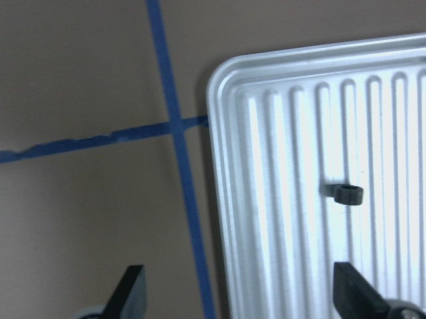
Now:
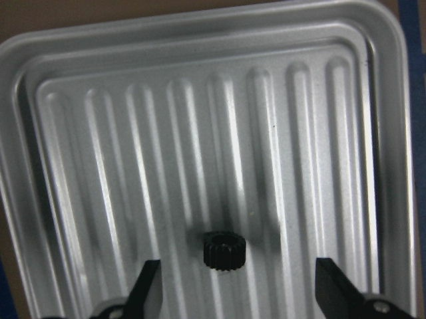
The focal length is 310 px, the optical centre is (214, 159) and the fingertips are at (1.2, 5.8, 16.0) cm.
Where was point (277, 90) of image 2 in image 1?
[385, 90]
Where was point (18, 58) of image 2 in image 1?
[228, 71]
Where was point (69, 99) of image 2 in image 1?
[251, 96]
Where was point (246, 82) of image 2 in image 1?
[366, 85]
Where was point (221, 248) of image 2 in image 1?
[351, 191]
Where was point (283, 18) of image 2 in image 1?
[393, 45]
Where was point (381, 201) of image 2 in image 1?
out of view
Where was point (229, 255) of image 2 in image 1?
[357, 196]
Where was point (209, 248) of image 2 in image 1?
[342, 191]
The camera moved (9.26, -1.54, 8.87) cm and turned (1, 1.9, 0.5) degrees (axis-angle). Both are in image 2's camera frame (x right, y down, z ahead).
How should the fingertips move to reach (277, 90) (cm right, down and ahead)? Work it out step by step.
Same point in image 1: (385, 90)
Lens distortion: small
With the camera's turn undone = (385, 90) rotated by (-1, -1.9, -0.5) degrees = (371, 95)
Shift in x = 371 − 277 = 94 px
Pixels from centre = 371 − 214 = 157 px
Depth = (focal length × move right − pixels from centre × move ahead) / shift = (310 × 9.26 − 157 × 8.87) / 94 = (2870.6 − 1392.59) / 94 = 1478.01 / 94 = 15.7 cm
Right of the camera = (x − centre x) × depth / focal length = (277 − 214) × 15.7 / 310 = 3.2 cm
Down from the camera = (y − centre y) × depth / focal length = (90 − 159) × 15.7 / 310 = -3.5 cm
From the fingertips = (right, down, depth) − fingertips = (3.2, -3.5, 15.7) − (1.2, 5.8, 16.0) = (2.0, -9.3, -0.3) cm
Would closing now pinch that exact spot? no
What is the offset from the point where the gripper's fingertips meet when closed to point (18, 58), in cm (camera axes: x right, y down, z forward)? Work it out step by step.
Same point in image 1: (228, 71)
Lens distortion: small
With the camera's turn undone = (228, 71) rotated by (-1, -1.9, -0.5) degrees = (217, 77)
Shift in x = 217 − 18 = 199 px
Pixels from centre = 217 − 214 = 3 px
Depth = (focal length × move right − pixels from centre × move ahead) / shift = (310 × 9.26 − 3 × 8.87) / 199 = (2870.6 − 26.61) / 199 = 2843.99 / 199 = 14.3 cm
Right of the camera = (x − centre x) × depth / focal length = (18 − 214) × 14.3 / 310 = -9.0 cm
Down from the camera = (y − centre y) × depth / focal length = (58 − 159) × 14.3 / 310 = -4.7 cm
From the fingertips = (right, down, depth) − fingertips = (-9.0, -4.7, 14.3) − (1.2, 5.8, 16.0) = (-10.2, -10.5, -1.7) cm
Would closing now pinch that exact spot? no
